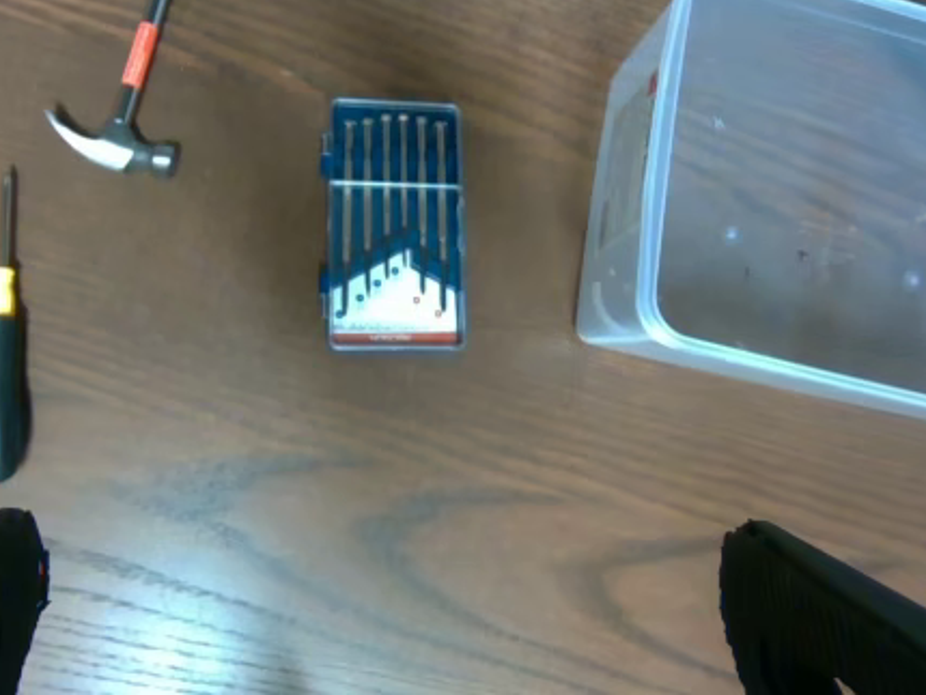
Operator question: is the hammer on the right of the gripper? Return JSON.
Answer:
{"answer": false}
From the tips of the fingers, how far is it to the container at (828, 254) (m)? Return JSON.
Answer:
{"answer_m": 0.41}
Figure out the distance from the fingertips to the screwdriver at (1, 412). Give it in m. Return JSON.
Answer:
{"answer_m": 0.28}
